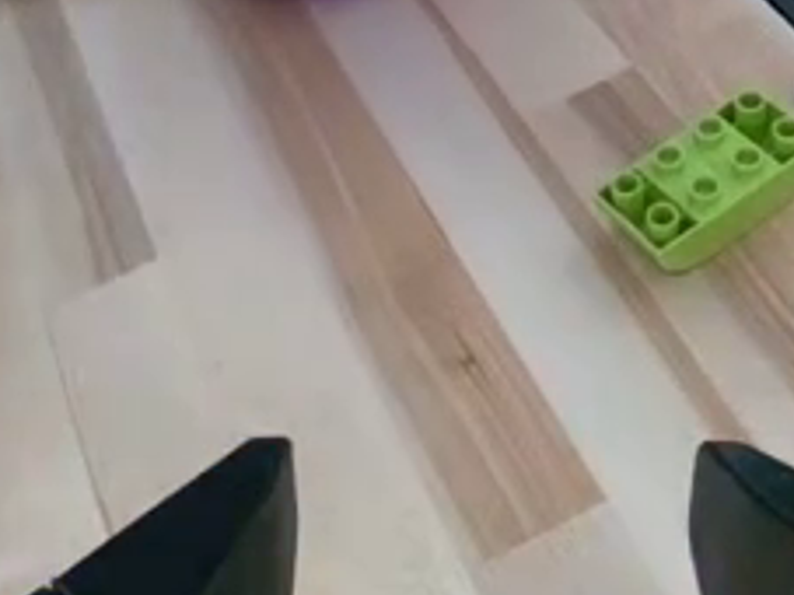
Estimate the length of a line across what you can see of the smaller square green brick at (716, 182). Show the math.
True size ≈ 3.7 cm
Edges: (681, 133), (750, 230)
Size in the image = √((750 - 681)² + (230 - 133)²) = 119 px
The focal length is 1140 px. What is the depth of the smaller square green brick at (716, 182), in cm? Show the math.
Depth = focal length × true size / size in the image = 1140 × 3.7 / 119 = 35.4 cm
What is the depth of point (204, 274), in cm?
38.5
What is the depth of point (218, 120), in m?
0.427
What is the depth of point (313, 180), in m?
0.399
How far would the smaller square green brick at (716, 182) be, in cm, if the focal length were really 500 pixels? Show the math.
Depth = focal length × true size / size in the image = 500 × 3.7 / 119 = 15.5 cm
